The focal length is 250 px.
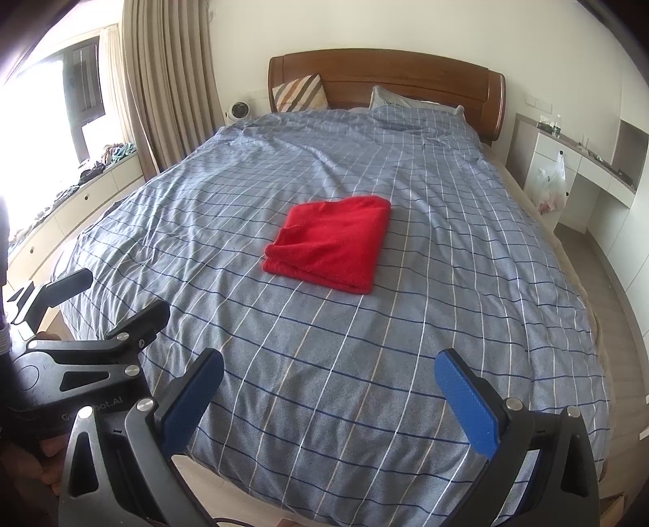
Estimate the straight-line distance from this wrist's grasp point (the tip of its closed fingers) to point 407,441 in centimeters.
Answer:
19.5

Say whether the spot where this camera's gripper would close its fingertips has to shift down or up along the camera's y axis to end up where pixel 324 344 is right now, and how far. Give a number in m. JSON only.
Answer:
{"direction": "down", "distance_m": 0.046}

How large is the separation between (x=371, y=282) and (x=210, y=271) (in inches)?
11.11

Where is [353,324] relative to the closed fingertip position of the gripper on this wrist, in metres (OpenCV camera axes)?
(0.033, 0.024, 0.196)

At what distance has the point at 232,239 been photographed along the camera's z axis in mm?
476

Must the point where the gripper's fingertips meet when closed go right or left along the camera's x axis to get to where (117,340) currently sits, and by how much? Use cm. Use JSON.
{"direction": "left", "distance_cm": 10.2}

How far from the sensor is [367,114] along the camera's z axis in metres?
1.249

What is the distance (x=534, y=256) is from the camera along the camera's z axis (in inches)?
15.16

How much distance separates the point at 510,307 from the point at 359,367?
0.281 meters

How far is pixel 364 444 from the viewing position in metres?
0.231

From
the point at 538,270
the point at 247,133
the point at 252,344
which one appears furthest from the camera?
the point at 247,133

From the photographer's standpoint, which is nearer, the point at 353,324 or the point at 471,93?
the point at 353,324

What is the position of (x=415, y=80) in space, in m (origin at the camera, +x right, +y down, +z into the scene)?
(0.600, -1.351, 1.220)

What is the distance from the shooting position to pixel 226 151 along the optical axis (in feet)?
3.197

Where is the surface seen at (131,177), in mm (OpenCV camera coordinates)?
(-1605, -828, 1440)

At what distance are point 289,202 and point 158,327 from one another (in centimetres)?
50.1

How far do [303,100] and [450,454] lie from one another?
1.985 meters

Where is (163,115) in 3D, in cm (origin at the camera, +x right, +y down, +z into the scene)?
(-134.8, -133.4, 137.5)

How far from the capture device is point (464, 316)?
33.1cm

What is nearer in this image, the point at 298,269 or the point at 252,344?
the point at 252,344

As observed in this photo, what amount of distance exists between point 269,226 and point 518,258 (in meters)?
0.526

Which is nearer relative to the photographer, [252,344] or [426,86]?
[252,344]

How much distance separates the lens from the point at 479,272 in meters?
0.399

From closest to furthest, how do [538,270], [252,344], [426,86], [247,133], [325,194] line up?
[252,344]
[538,270]
[325,194]
[247,133]
[426,86]

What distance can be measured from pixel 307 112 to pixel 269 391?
1500 millimetres

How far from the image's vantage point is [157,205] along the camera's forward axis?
608 mm

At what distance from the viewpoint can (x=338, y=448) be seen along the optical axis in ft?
0.766
